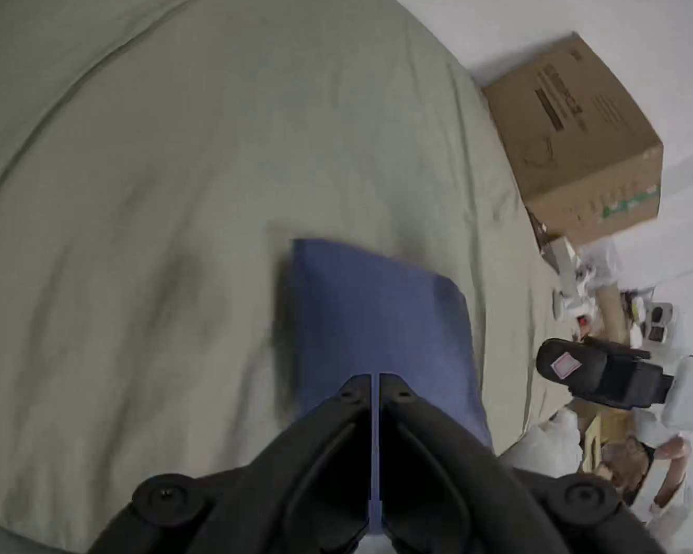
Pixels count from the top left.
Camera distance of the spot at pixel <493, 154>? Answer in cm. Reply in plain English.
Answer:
The spot at pixel <493, 154> is at a depth of 67.6 centimetres.
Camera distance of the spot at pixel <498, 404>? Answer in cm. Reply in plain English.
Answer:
The spot at pixel <498, 404> is at a depth of 34.9 centimetres.
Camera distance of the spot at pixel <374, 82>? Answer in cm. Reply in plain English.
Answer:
The spot at pixel <374, 82> is at a depth of 35.9 centimetres.
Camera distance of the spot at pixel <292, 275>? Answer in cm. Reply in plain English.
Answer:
The spot at pixel <292, 275> is at a depth of 20.0 centimetres.
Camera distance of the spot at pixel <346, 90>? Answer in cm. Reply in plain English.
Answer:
The spot at pixel <346, 90> is at a depth of 30.8 centimetres.
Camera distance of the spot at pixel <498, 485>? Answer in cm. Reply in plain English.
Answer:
The spot at pixel <498, 485> is at a depth of 4.8 centimetres.
